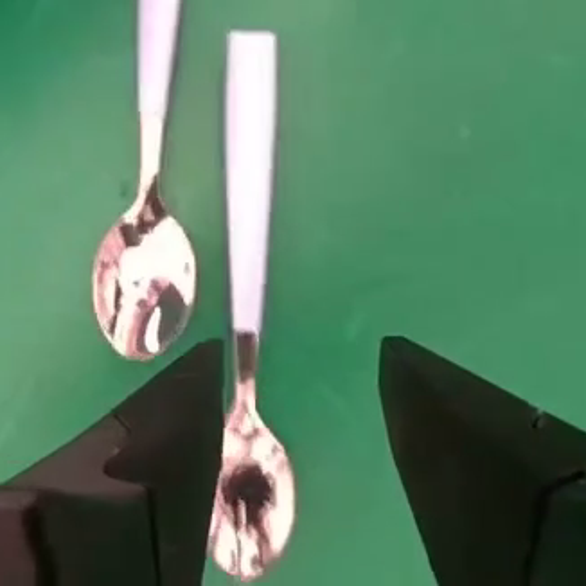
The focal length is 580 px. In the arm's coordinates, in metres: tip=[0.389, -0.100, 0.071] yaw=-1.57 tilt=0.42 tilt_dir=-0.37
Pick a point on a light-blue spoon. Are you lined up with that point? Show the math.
Light-blue spoon: pixel (248, 263)
Spot straight below the gripper: (246, 340)
Offset right in the image ≈ 0.001 m
Offset up in the image ≈ 0.023 m
Image right, in the arm's axes = (cos(yaw), sin(yaw)) = (cos(-1.57), sin(-1.57)) = (0.001, -1.000)
Image up, in the arm's axes = (-sin(yaw), cos(yaw)) = (1.000, 0.001)
Move = offset right × image right + offset up × image up = 0.001 × (0.001, -1.000) + 0.023 × (1.000, 0.001) = (0.023, -0.001) m
New position = tip + move = (0.389, -0.100) + (0.023, -0.001) = (0.412, -0.101) m
Length of the move = √(0.023² + (-0.001)²) = 0.023 m
Lined up (within 0.02 m)? 0.023 ≥ 0.02, so no
